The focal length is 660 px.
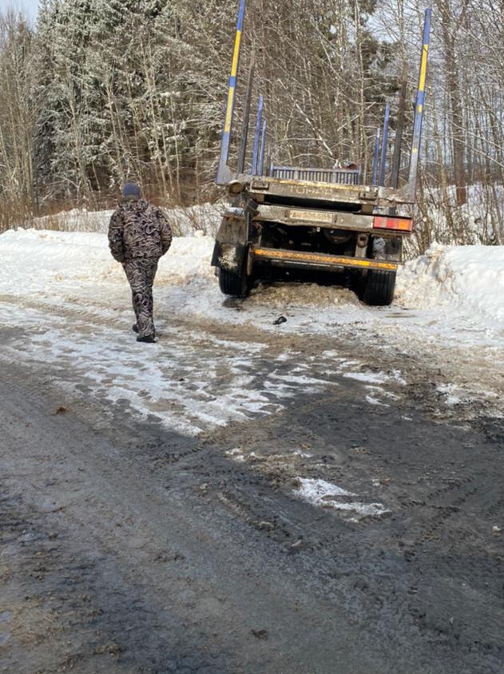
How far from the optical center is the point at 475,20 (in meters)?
13.0

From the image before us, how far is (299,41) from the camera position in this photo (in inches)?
724

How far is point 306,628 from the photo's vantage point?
2332mm

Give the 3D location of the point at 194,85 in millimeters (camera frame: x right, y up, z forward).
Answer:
(-2690, 11786, 30073)

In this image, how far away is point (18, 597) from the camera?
253cm

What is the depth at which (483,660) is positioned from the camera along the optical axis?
2173mm

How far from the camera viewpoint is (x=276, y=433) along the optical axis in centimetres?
417

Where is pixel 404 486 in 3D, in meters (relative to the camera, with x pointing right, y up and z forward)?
(0.77, -0.75, 3.40)

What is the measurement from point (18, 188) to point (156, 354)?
3838 cm

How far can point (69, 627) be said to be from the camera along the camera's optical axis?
7.71 feet

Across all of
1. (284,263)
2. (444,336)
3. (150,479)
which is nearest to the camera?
(150,479)

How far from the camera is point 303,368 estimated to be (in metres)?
5.79

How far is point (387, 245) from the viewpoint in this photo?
8379 millimetres

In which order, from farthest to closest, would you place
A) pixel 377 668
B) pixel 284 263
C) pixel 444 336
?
1. pixel 284 263
2. pixel 444 336
3. pixel 377 668

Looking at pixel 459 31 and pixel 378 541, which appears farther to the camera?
pixel 459 31

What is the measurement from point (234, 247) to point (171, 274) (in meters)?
4.33

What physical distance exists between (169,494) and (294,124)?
16.9 m

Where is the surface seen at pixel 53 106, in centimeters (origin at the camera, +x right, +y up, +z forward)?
(-1322, 1533, 4310)

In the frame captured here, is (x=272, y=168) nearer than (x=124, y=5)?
Yes

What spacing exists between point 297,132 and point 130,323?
40.6 feet

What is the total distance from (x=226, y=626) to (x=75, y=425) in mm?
2371

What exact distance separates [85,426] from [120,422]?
0.22 m

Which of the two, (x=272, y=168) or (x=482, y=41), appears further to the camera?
(x=482, y=41)
